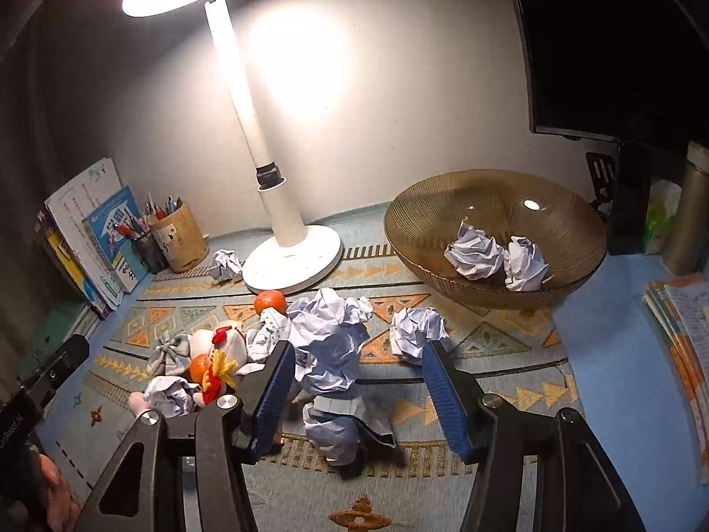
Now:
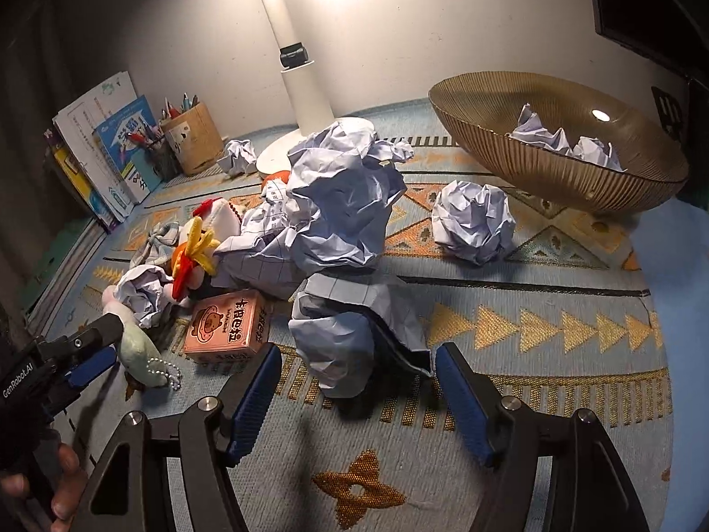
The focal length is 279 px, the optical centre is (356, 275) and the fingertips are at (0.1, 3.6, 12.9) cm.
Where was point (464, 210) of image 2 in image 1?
[411, 333]
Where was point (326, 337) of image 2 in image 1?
[330, 432]
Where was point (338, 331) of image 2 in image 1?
[336, 428]
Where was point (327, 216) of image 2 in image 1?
[321, 361]
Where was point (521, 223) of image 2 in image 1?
[457, 326]
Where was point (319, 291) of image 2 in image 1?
[322, 408]
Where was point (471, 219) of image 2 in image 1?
[416, 339]
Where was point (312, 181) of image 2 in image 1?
[310, 342]
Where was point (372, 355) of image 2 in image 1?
[357, 439]
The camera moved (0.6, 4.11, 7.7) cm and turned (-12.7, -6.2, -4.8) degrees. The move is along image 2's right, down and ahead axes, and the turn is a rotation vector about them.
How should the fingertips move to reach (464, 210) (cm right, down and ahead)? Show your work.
Same point in image 1: (411, 333)
Lens distortion: too large to triangulate
Estimated depth ≈ 15.2 cm
Right of the camera ≈ 6.3 cm
Down from the camera ≈ -3.8 cm
Offset = (right, down, depth) - fingertips = (6.3, -3.8, 15.2) - (0.1, 3.6, 12.9) = (6.2, -7.4, 2.3) cm
Would the fingertips close on that exact spot? no
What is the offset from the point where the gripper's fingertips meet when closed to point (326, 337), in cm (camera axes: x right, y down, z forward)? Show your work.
Same point in image 1: (330, 432)
Lens distortion: too large to triangulate
Estimated depth ≈ 10.9 cm
Right of the camera = (x - centre x) · depth / focal length = (326 - 356) · 10.9 / 279 = -1.2 cm
Down from the camera = (y - centre y) · depth / focal length = (337 - 275) · 10.9 / 279 = 2.4 cm
Offset = (right, down, depth) - fingertips = (-1.2, 2.4, 10.9) - (0.1, 3.6, 12.9) = (-1.3, -1.2, -2.0) cm
Would the fingertips close on that exact spot? maybe
